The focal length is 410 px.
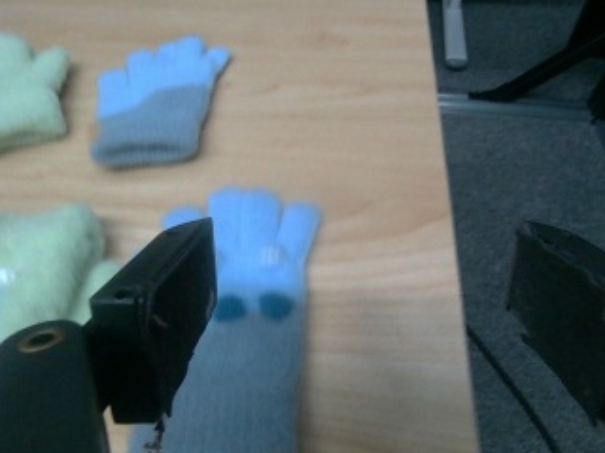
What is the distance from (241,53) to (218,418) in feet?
0.849

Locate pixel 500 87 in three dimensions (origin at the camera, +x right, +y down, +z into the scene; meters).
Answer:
(0.585, -0.412, 1.186)

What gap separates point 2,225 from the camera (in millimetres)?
181

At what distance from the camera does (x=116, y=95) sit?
27.1 cm

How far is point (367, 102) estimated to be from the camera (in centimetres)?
26.5

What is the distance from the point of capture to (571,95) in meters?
1.236

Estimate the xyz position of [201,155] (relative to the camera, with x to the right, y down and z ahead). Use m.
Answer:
(-0.059, -0.041, 0.242)

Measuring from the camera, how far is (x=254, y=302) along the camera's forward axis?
0.552 feet

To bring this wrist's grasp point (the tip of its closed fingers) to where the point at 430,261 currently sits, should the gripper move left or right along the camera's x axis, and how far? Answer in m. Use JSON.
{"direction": "right", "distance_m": 0.046}

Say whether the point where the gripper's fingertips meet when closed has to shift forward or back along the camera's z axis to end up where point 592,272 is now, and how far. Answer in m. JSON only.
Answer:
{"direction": "back", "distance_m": 0.045}

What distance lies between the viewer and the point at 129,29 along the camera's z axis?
34.1 centimetres

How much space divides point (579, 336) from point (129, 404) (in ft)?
0.258

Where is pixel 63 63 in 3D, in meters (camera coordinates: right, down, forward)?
(-0.162, -0.111, 0.285)

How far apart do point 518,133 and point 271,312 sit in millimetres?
1200

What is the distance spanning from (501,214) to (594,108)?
1.671ft

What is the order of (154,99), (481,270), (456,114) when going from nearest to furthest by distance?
(154,99)
(481,270)
(456,114)

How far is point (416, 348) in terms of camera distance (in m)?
0.166

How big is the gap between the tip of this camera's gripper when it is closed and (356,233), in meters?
0.092

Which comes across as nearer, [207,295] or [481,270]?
[207,295]

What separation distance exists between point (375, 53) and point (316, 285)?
19.9cm

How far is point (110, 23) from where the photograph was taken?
348mm

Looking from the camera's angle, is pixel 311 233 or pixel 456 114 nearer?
pixel 311 233

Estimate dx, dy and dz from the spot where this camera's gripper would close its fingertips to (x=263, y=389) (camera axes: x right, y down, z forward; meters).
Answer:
(-0.027, 0.051, 0.034)

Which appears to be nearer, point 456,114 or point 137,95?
point 137,95

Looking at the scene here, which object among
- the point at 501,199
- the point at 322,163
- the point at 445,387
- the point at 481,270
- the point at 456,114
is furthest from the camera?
the point at 456,114

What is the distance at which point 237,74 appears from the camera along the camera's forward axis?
0.292 meters
